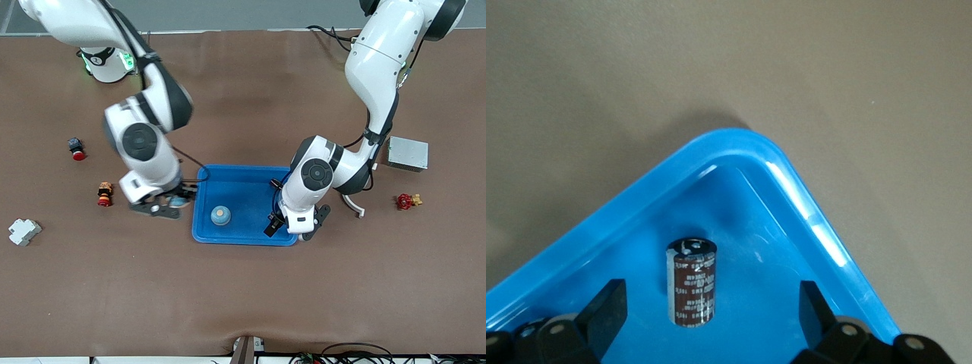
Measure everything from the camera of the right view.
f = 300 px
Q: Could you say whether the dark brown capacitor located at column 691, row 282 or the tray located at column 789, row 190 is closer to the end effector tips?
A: Between the tray located at column 789, row 190 and the dark brown capacitor located at column 691, row 282, the end-of-arm tool is nearest to the dark brown capacitor.
